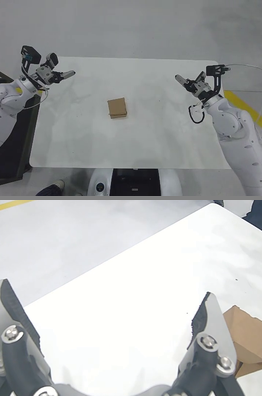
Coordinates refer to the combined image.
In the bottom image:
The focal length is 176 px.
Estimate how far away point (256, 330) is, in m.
0.280
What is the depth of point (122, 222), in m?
1.595
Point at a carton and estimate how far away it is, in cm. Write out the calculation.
Pixel: (250, 341)
Endpoints: (247, 313), (259, 370)
Size in pixels = √((259 − 247)² + (370 − 313)²) = 58 px
Real size ≈ 9.3 cm
Depth = focal length × real size ÷ size in pixels = 176 × 9.3 ÷ 58 = 28.2 cm
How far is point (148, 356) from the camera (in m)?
0.311
